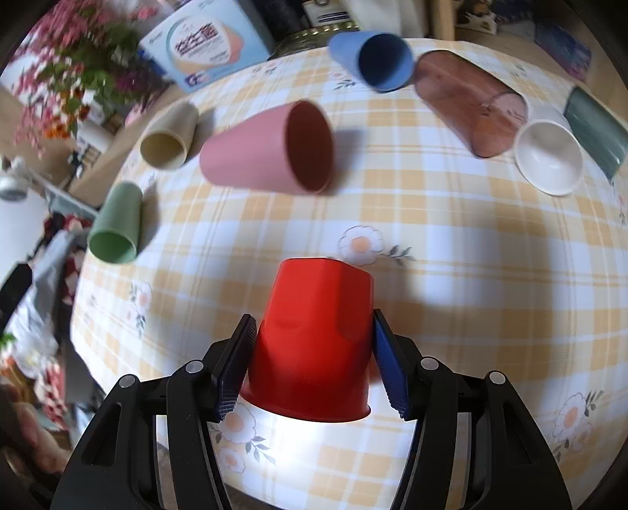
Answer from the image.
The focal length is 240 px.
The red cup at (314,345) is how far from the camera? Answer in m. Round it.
Depth: 0.09 m.
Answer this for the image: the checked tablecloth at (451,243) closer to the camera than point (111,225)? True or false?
True.
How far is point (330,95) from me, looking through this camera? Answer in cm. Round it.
Roughly 23 cm from the viewpoint.
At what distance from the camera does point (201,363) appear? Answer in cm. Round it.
Close to 7 cm.
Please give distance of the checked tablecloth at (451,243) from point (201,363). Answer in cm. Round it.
I get 16 cm.
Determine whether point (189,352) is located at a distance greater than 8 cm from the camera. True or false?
True.
